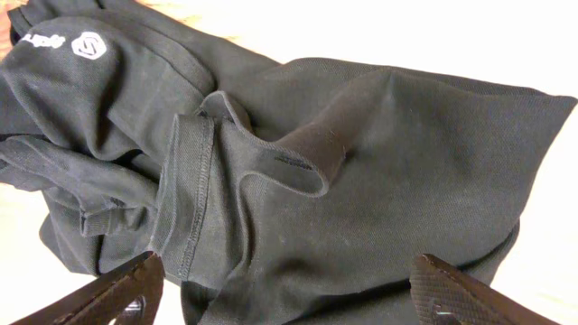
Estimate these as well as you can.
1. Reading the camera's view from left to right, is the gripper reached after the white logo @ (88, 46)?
yes
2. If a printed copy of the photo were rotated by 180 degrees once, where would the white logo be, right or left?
right
